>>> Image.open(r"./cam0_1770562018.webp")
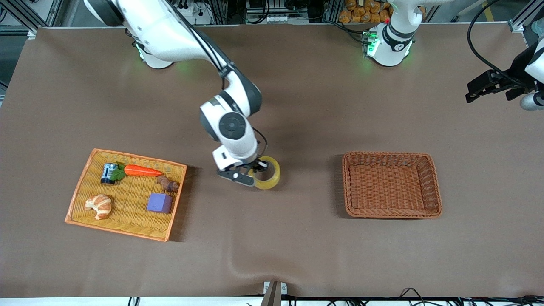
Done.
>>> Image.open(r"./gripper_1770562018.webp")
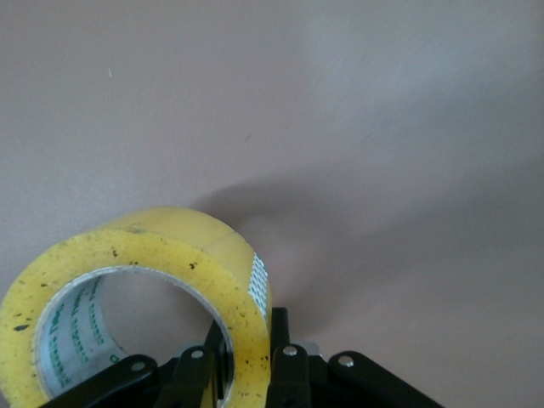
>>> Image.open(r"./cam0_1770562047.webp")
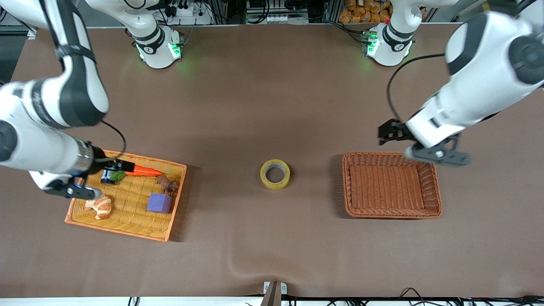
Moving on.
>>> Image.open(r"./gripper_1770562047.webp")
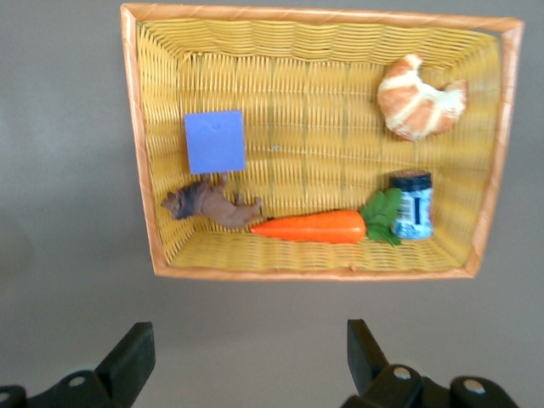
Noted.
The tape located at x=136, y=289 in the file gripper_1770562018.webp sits nine inches from the camera.
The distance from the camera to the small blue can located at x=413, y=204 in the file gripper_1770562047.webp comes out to fifteen inches.
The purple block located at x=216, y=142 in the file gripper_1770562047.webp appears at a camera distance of fourteen inches.
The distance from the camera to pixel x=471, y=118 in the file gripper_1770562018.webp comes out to eight inches.
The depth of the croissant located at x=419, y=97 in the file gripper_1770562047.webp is fourteen inches.
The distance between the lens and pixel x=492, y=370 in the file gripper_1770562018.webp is nine inches.
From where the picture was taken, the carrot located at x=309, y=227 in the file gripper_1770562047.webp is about sixteen inches away.
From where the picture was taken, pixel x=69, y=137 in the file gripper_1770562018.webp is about nine inches away.
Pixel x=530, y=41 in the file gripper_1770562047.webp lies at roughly fifteen inches from the camera.
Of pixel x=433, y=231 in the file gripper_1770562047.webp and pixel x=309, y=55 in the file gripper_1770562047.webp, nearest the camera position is pixel x=309, y=55 in the file gripper_1770562047.webp.
